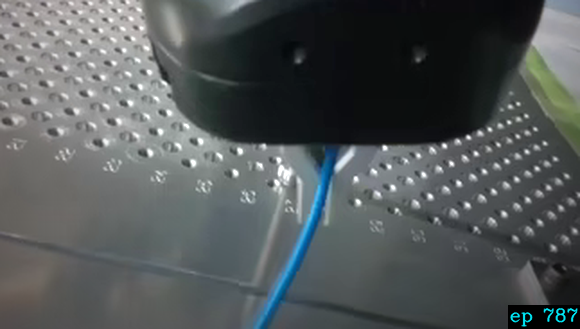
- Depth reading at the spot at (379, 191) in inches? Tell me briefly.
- The depth is 10.7 in.
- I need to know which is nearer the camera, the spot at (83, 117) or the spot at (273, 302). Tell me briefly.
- Looks like the spot at (273, 302).
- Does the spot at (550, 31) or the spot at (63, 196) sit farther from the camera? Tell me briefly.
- That's the spot at (550, 31).
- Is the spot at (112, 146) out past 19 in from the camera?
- no
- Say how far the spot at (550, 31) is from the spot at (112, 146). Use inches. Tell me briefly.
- Somewhere around 24.1 in.
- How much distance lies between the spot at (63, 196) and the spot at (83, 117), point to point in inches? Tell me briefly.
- I'd say 2.4 in.
